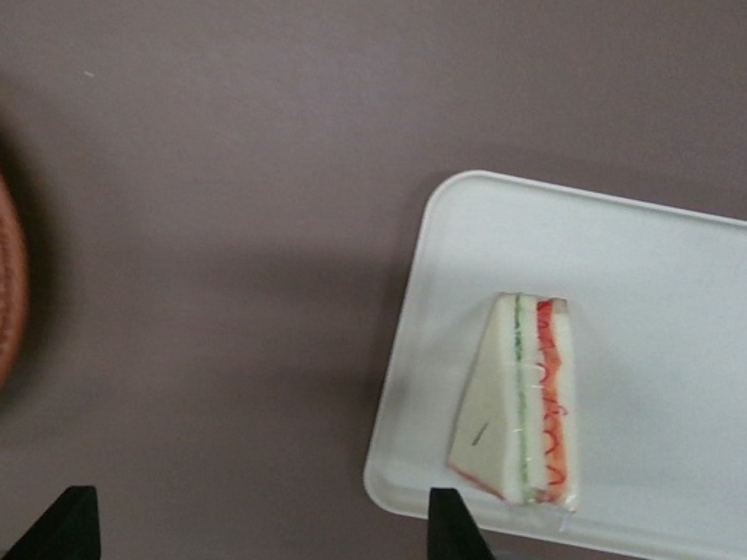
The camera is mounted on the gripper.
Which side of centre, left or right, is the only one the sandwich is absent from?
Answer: Left
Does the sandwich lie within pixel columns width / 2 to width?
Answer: Yes
